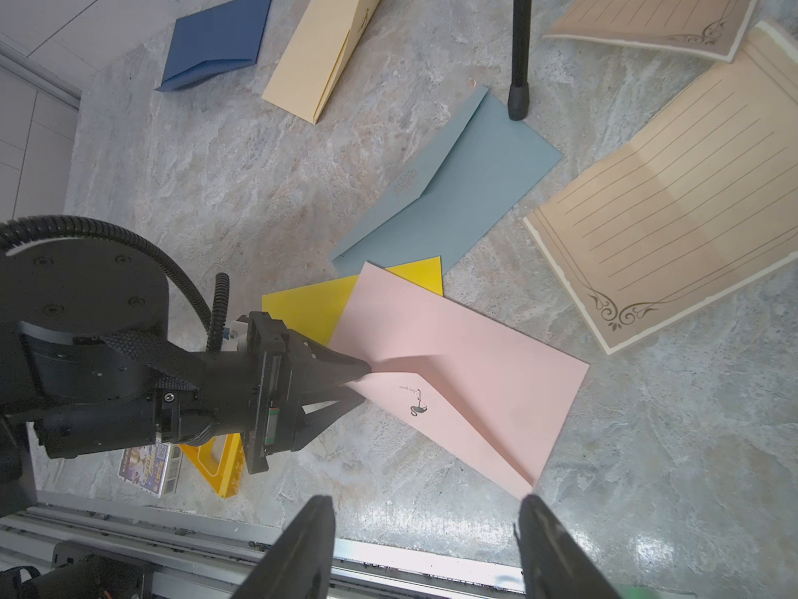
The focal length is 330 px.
The gripper backs away from the yellow envelope at x=308, y=308 by moving to the right.
Left/right direction to push the yellow envelope at x=308, y=308 to the blue envelope at x=485, y=158: right.
The yellow envelope at x=308, y=308 is the target; the vertical direction the blue envelope at x=485, y=158 needs to travel in the image is down.
To reach the pink envelope at x=495, y=383, the yellow envelope at x=308, y=308 would have to move horizontally in the image, toward the right.
For the blue envelope at x=485, y=158 versus the pink envelope at x=495, y=383 in the camera frame, the vertical direction is up.
